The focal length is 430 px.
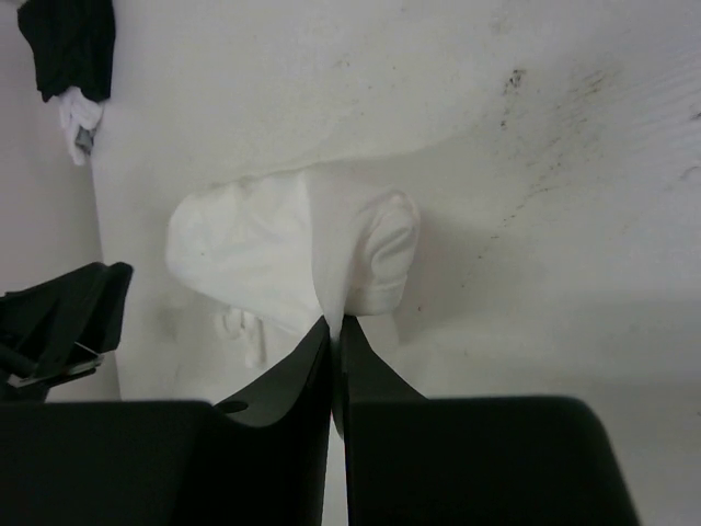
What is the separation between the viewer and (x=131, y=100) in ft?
1.770

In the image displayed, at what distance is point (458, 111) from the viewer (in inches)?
7.97

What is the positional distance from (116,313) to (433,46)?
308mm

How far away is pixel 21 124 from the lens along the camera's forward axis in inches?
28.30

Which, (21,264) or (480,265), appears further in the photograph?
(21,264)

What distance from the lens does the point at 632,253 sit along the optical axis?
155 mm

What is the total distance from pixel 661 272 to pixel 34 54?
82.7cm

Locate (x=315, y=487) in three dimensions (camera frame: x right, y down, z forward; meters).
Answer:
(-0.007, 0.041, 0.081)

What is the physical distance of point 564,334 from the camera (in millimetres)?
176

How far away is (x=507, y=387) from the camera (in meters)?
0.196

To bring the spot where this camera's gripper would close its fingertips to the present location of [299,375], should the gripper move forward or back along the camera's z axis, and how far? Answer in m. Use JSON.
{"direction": "back", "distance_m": 0.058}

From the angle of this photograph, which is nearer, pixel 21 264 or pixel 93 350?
pixel 93 350

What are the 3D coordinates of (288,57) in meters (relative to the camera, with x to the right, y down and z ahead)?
(-0.044, -0.144, 0.295)

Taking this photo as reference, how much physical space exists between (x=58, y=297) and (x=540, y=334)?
12.73 inches

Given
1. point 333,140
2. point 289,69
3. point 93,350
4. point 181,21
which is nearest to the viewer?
point 333,140

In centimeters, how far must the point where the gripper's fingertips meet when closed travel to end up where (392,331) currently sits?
10.2

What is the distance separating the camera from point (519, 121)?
7.14 inches

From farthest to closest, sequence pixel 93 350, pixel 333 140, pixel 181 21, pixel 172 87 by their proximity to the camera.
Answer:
pixel 172 87
pixel 181 21
pixel 93 350
pixel 333 140

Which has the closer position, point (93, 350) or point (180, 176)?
point (93, 350)

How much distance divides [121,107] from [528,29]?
0.568 m

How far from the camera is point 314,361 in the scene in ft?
0.330

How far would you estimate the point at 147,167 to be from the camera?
52.0 cm

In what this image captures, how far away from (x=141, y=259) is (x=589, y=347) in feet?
1.782

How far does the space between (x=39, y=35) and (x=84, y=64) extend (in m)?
0.117

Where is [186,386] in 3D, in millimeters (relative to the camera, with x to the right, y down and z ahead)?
(-187, 135, 484)

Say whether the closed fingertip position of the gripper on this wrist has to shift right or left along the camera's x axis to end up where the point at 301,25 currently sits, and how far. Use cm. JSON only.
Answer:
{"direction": "left", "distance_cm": 2.8}

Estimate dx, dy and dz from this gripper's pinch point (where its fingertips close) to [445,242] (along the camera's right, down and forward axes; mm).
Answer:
(51, -31, 66)
